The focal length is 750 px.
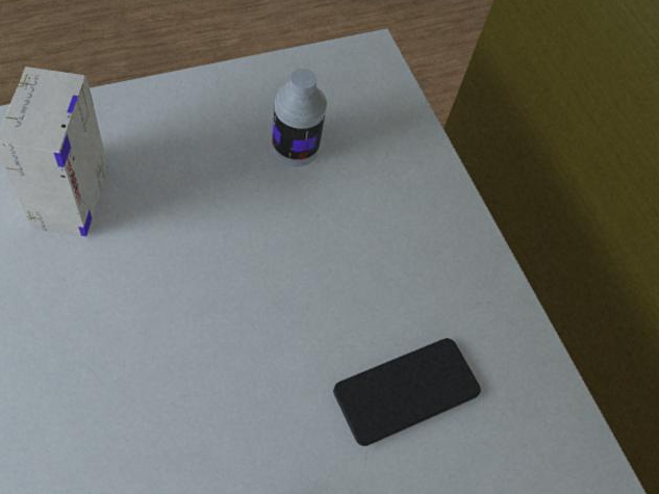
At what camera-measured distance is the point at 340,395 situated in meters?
0.795

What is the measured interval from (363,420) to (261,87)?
46.7cm

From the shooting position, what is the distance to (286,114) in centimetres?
86.7

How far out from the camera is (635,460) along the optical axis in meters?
1.110

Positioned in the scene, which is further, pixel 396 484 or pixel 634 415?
pixel 634 415

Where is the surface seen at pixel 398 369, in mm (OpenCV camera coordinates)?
(74, 133, 817)

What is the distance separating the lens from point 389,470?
2.528ft

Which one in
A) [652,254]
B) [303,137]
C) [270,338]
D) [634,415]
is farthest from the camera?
[634,415]

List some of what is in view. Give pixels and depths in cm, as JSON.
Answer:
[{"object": "bottle", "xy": [298, 120], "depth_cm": 86.6}, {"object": "phone", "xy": [405, 391], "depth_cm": 80.6}, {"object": "box", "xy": [53, 151], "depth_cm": 72.1}]

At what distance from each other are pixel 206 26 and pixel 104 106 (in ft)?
3.598

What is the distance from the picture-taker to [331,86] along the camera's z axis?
1.017m

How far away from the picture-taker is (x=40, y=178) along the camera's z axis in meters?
0.764

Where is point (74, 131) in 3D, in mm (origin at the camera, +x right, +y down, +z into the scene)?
(-259, -118, 759)

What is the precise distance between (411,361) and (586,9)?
500mm

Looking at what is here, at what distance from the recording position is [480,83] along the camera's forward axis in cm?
123.7

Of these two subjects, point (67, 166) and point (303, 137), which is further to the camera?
point (303, 137)

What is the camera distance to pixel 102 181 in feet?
2.940

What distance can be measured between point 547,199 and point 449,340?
403 millimetres
